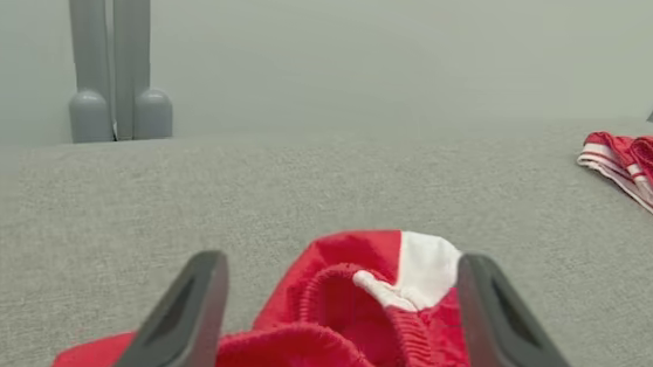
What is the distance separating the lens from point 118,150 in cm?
38.1

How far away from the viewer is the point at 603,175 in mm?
459

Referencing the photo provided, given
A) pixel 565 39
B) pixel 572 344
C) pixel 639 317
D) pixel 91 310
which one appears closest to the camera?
pixel 91 310

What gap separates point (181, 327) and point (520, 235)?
0.317 meters

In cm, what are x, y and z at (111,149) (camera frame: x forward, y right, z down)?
(38.0, -14.2, -2.3)

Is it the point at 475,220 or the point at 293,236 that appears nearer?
the point at 293,236

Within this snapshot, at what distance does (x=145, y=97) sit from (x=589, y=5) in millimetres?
634

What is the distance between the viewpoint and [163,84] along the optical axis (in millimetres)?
665

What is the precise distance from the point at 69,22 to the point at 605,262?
0.532 m

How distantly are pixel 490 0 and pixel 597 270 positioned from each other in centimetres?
51.5

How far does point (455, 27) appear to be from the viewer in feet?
2.558

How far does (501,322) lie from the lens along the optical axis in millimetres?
90

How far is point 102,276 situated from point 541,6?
28.98 inches

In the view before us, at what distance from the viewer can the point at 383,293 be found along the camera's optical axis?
0.200 metres

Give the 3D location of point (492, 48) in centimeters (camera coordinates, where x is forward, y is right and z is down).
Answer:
(83.0, 23.3, -19.0)

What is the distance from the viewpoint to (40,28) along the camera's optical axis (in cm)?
57.5

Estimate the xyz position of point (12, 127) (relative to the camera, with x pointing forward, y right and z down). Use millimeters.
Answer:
(625, -344, -61)

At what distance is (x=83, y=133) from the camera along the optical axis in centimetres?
65.0

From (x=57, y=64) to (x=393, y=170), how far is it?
0.401 meters

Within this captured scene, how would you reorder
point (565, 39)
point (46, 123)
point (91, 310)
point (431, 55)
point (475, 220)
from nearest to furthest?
point (91, 310) < point (475, 220) < point (46, 123) < point (431, 55) < point (565, 39)

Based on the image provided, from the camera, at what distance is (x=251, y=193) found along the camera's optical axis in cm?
34.7

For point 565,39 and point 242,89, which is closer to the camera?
point 242,89

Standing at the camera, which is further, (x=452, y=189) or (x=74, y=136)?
(x=74, y=136)
